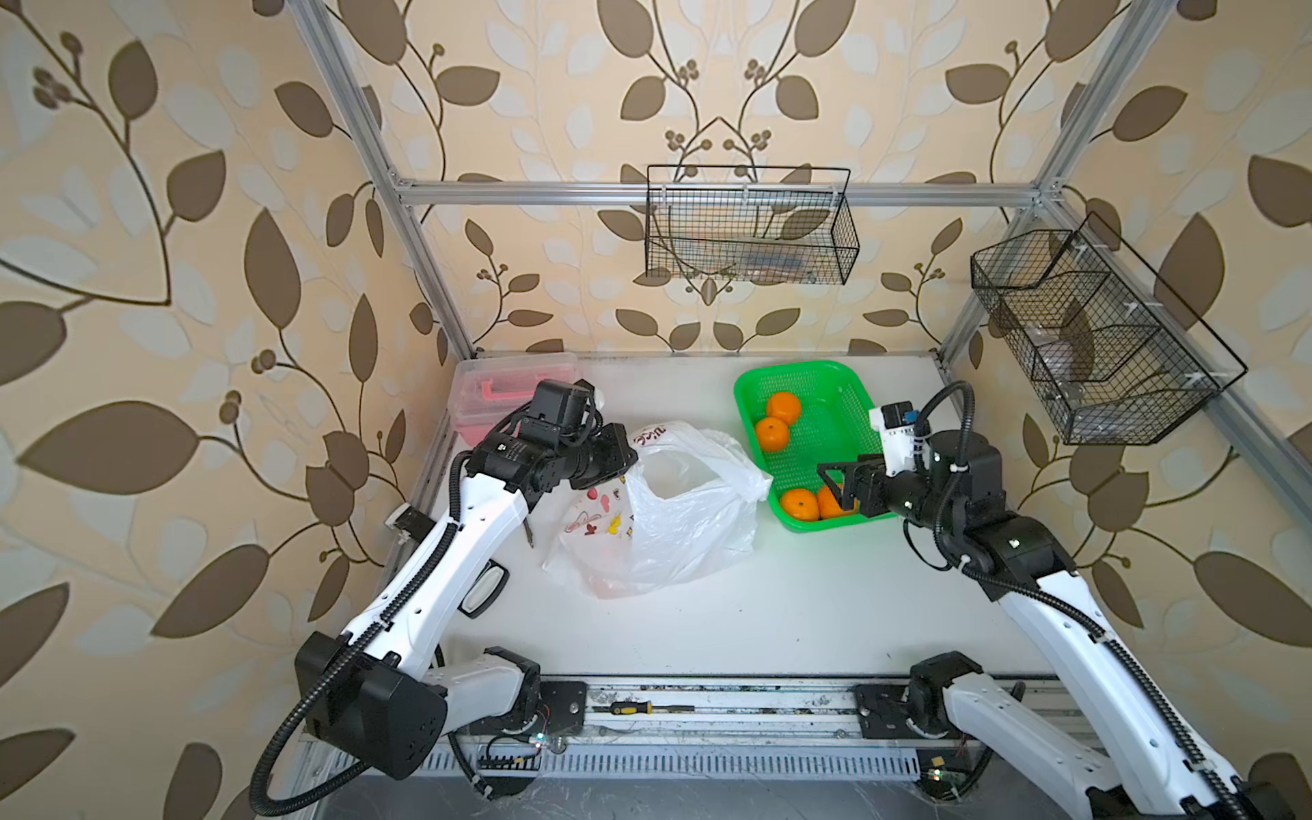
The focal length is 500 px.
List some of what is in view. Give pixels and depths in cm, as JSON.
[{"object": "screwdriver on rail", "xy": [622, 708], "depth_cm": 74.4}]
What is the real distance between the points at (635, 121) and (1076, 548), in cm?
105.6
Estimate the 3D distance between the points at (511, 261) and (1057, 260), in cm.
103.5
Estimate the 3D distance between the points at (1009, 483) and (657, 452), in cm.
78.4
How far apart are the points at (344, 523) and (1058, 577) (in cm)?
97.5
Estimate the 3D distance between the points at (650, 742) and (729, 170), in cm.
94.8
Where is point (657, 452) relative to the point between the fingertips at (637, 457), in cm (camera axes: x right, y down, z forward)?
3.1, -0.8, -1.2
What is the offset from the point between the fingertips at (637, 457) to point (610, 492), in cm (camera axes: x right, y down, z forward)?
-4.9, 6.5, 6.4
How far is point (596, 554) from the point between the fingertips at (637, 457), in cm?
18.2
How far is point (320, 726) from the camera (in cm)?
42.2
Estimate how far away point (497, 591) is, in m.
0.862
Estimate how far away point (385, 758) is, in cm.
39.8
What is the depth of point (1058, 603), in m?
0.459
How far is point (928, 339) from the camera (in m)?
1.236
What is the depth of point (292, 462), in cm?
72.4
